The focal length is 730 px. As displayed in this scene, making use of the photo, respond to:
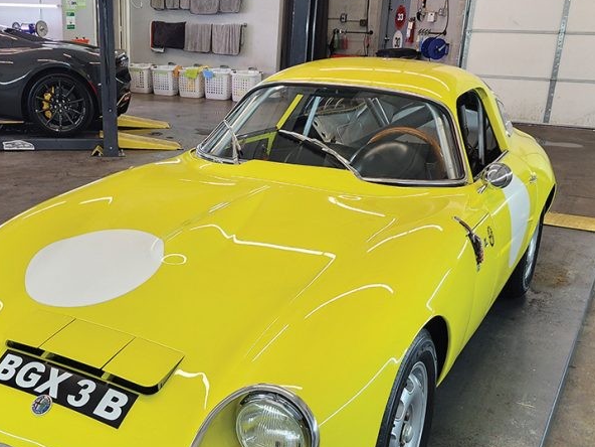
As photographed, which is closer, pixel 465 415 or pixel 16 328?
pixel 16 328

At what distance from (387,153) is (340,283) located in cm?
108

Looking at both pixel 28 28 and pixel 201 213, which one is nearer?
pixel 201 213

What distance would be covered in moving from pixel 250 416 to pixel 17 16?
1491 centimetres

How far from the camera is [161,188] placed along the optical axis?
2974 mm

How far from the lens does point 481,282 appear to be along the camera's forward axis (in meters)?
2.75

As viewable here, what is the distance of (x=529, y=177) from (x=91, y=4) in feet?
44.2

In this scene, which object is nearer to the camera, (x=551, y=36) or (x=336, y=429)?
(x=336, y=429)

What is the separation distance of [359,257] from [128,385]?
848 mm

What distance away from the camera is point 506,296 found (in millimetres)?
4121

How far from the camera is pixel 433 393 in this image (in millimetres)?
2340

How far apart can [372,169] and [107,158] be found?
5.90 m

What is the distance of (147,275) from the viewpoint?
2.20 m

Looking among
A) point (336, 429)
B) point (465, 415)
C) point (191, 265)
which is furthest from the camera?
point (465, 415)

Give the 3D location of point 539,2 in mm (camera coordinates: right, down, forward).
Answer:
(3845, -3512, 12530)

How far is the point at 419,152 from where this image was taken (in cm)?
305

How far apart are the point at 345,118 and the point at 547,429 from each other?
5.19ft

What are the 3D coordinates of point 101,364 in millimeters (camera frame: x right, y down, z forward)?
(-507, 364, 1812)

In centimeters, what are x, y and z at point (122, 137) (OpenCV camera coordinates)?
(-221, -108, 907)

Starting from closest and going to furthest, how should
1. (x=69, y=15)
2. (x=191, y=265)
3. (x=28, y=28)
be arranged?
(x=191, y=265), (x=28, y=28), (x=69, y=15)

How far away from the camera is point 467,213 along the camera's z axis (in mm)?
2736

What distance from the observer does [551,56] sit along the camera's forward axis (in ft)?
41.4

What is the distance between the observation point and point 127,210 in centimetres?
271
